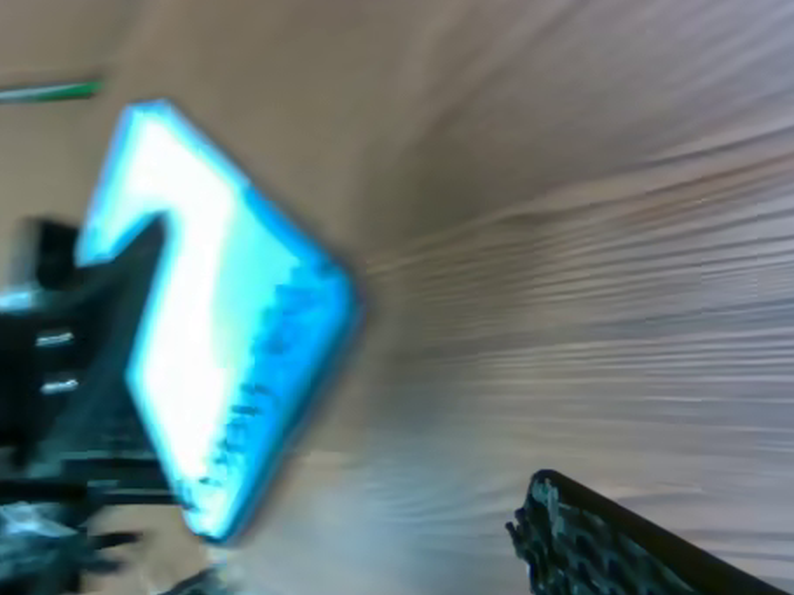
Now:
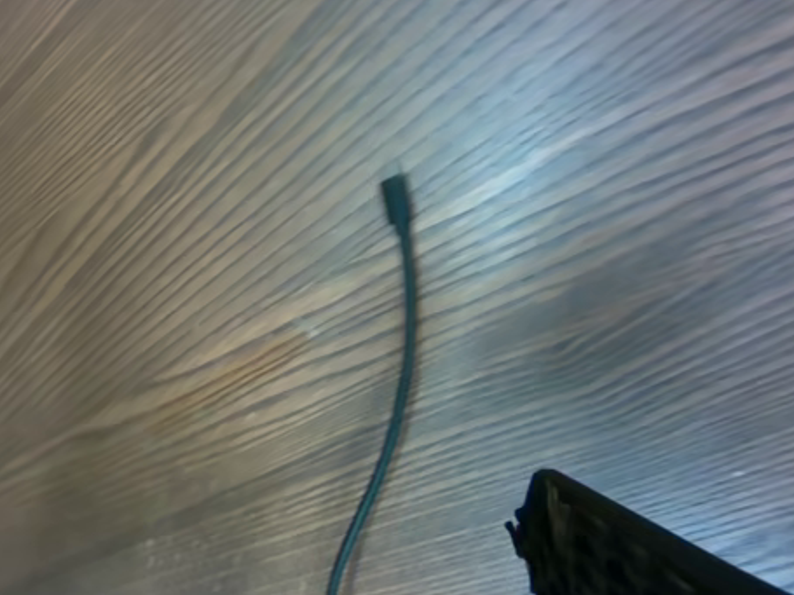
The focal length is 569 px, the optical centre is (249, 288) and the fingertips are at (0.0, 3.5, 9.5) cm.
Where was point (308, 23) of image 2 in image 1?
out of view
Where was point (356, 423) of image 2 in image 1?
out of view
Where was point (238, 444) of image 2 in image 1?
[754, 254]
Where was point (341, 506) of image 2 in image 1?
out of view
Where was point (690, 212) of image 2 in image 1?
out of view
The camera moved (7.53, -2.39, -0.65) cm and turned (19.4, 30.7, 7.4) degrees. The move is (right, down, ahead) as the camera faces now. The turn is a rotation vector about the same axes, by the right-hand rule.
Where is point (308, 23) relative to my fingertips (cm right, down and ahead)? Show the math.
Match in image 1: out of view, so can't triangulate
Depth ≈ 26.7 cm
Right of the camera = (x - centre x) · depth / focal length = (308 - 249) · 26.7 / 569 = 2.8 cm
Down from the camera = (y - centre y) · depth / focal length = (23 - 288) · 26.7 / 569 = -12.4 cm
From the fingertips = (right, down, depth) - fingertips = (2.8, -12.4, 26.7) - (0.0, 3.5, 9.5) = (2.8, -15.9, 17.2) cm
Would closing now pinch that exact spot? no
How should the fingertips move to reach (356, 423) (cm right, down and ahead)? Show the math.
Match in image 1: out of view, so can't triangulate
Depth ≈ 27.3 cm
Right of the camera = (x - centre x) · depth / focal length = (356 - 249) · 27.3 / 569 = 5.1 cm
Down from the camera = (y - centre y) · depth / focal length = (423 - 288) · 27.3 / 569 = 6.5 cm
From the fingertips = (right, down, depth) - fingertips = (5.1, 6.5, 27.3) - (0.0, 3.5, 9.5) = (5.1, 3.0, 17.8) cm
Would closing now pinch that exact spot? no
